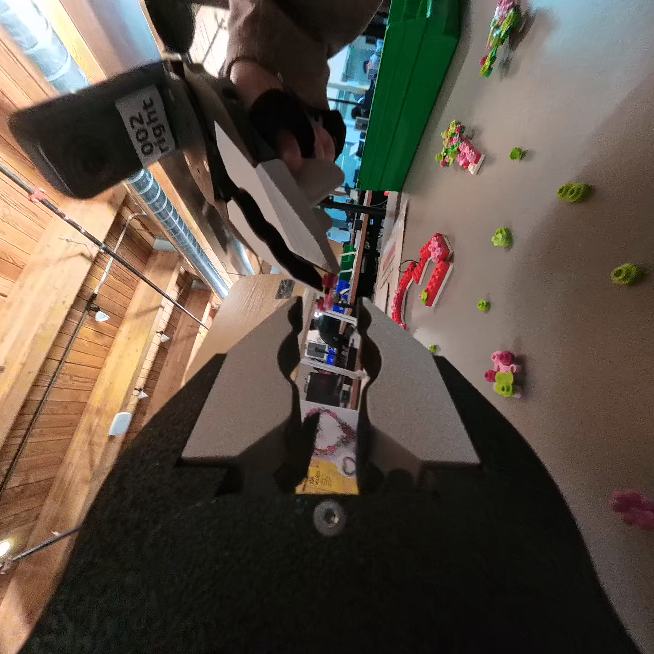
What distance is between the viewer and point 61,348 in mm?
2705

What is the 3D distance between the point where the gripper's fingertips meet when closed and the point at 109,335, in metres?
4.08

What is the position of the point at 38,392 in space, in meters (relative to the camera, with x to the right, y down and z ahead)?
(-2.701, 0.611, 2.571)

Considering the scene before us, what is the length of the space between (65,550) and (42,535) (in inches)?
11.13

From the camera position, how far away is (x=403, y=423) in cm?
7.1

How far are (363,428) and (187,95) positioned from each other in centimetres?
18.9

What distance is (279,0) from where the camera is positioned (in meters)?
0.17

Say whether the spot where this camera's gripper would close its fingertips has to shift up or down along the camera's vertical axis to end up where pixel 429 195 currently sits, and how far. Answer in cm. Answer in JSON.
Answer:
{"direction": "up", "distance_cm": 17.2}

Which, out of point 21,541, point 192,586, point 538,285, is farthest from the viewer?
point 21,541

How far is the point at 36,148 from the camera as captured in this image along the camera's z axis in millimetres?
137

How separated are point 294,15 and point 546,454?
27.9 cm

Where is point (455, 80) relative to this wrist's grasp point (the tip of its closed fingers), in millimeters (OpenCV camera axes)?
(171, -314, 214)

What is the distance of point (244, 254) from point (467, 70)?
4.66 metres

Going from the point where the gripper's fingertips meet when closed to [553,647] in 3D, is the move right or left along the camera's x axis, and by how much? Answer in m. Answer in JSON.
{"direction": "right", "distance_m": 0.030}

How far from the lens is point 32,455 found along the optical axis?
2.63 metres

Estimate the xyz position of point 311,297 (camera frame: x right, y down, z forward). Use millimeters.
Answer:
(-36, -67, 622)

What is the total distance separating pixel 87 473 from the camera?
2943 mm

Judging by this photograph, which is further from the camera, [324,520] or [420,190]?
[420,190]

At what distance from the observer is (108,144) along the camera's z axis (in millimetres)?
162

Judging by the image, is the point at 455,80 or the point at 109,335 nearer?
the point at 455,80

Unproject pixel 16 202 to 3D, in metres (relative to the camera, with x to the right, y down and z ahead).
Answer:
(-2.403, -0.962, 2.126)

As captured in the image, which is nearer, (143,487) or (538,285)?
(143,487)

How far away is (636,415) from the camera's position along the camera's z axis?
3.59 inches

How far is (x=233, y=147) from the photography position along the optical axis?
14.4 cm

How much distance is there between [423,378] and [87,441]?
416.7 centimetres

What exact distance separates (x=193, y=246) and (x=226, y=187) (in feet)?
11.61

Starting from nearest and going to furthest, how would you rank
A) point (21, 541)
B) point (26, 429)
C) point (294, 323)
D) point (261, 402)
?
point (261, 402)
point (294, 323)
point (26, 429)
point (21, 541)
